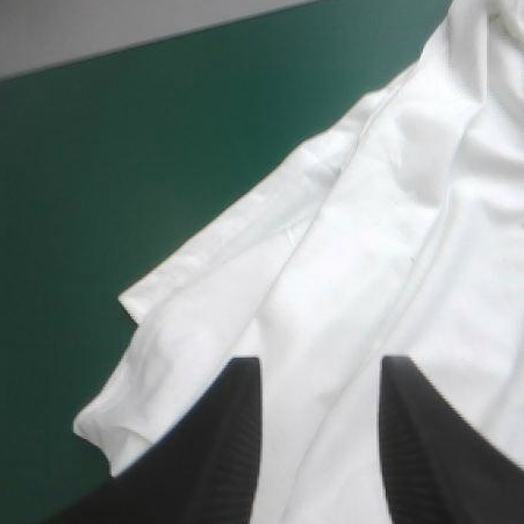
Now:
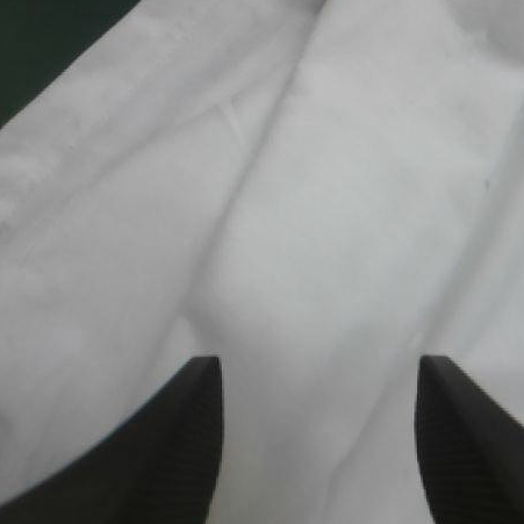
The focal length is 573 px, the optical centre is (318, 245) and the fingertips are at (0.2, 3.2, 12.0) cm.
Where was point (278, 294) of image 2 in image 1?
[301, 308]
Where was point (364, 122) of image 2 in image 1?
[350, 232]
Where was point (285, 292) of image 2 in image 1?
[304, 307]
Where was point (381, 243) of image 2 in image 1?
[355, 286]
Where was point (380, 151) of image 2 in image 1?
[357, 245]
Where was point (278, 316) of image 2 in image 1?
[300, 318]
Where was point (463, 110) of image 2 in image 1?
[402, 227]
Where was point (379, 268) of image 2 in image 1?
[353, 298]
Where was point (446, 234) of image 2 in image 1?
[389, 283]
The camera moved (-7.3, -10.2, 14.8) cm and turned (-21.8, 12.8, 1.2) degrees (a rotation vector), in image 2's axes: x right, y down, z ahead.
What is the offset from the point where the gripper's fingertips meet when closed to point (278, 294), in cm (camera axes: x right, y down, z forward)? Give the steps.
In image 1: (301, 308)
Lens distortion: small
Corrected for the turn = (301, 308) rotated by (21.8, -12.8, -1.2) degrees = (165, 85)
Shift in y = 85 - 294 = -209 px
Pixels from centre = 85 - 245 = -160 px
Depth = (focal length * move down - pixels from centre * move ahead) / shift = (573 * (-10.2) - (-160) * 14.8) / (-209) = (-5844.6 - (-2368)) / (-209) = -3476.6 / (-209) = 16.6 cm
Right of the camera = (x - centre x) * depth / focal length = (278 - 318) * 16.6 / 573 = -1.2 cm
Down from the camera = (y - centre y) * depth / focal length = (294 - 245) * 16.6 / 573 = 1.4 cm
From the fingertips = (right, down, depth) - fingertips = (-1.2, 1.4, 16.6) - (0.2, 3.2, 12.0) = (-1.4, -1.8, 4.6) cm
Between the fingers? no
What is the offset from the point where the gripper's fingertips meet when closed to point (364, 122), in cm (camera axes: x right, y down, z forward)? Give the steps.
In image 1: (350, 232)
Lens distortion: small
Corrected for the turn = (350, 232) rotated by (21.8, -12.8, -1.2) degrees = (214, -1)
Shift in x = 214 - 364 = -150 px
Pixels from centre = 214 - 318 = -104 px
Depth = (focal length * move right - pixels from centre * move ahead) / shift = (573 * (-7.3) - (-104) * 14.8) / (-150) = (-4182.9 - (-1539.2)) / (-150) = -2643.7 / (-150) = 17.6 cm
Right of the camera = (x - centre x) * depth / focal length = (364 - 318) * 17.6 / 573 = 1.4 cm
Down from the camera = (y - centre y) * depth / focal length = (122 - 245) * 17.6 / 573 = -3.8 cm
From the fingertips = (right, down, depth) - fingertips = (1.4, -3.8, 17.6) - (0.2, 3.2, 12.0) = (1.2, -7.0, 5.6) cm
Between the fingers? no
